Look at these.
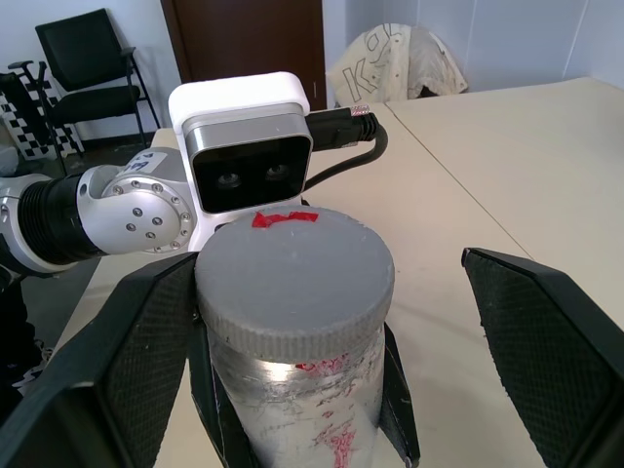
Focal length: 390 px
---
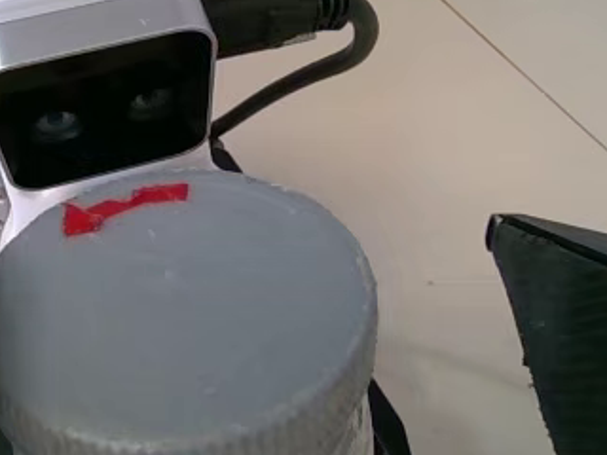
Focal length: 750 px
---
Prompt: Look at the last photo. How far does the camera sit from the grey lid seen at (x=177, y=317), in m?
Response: 0.081

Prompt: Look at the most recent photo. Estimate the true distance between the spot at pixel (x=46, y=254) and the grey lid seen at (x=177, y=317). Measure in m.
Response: 0.022

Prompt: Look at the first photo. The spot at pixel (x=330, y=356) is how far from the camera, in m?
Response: 0.076

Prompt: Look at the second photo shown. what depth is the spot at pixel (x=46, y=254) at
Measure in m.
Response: 0.090

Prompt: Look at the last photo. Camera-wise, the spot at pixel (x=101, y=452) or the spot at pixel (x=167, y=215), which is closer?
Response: spot at pixel (x=101, y=452)

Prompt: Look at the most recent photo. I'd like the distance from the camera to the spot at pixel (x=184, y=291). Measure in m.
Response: 0.084

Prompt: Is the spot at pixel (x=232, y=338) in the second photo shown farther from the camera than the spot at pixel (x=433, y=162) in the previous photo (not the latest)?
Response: Nope.

